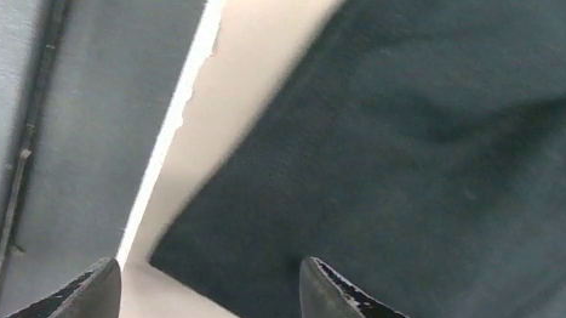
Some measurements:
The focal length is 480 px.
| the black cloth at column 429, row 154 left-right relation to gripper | right |
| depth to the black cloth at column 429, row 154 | 6.2 in |
